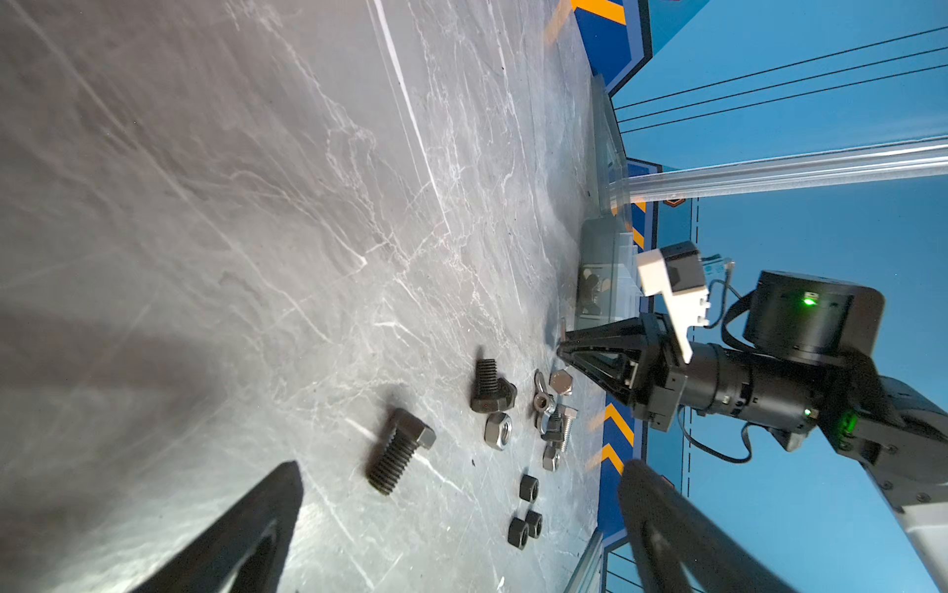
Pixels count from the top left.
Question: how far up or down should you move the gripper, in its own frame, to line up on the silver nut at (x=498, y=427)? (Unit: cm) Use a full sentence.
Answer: The up/down offset of the silver nut at (x=498, y=427) from the tool axis, in gripper coordinates, is 11 cm down.

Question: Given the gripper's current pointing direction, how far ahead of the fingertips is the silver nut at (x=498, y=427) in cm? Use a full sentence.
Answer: Measured along the approach axis, the fingertips are short of the silver nut at (x=498, y=427) by 12 cm.

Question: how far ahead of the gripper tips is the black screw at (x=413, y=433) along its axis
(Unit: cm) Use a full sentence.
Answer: The approach depth from the fingertips to the black screw at (x=413, y=433) is about 5 cm.

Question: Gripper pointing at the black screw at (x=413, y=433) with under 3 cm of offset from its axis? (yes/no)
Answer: no

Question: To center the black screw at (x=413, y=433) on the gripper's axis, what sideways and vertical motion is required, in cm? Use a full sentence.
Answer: The sideways and vertical offset from the gripper's axis to the black screw at (x=413, y=433) is 2 cm left and 4 cm down.

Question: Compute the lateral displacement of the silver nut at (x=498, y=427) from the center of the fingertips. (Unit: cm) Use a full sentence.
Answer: The left-right offset of the silver nut at (x=498, y=427) with respect to the end effector is 3 cm right.

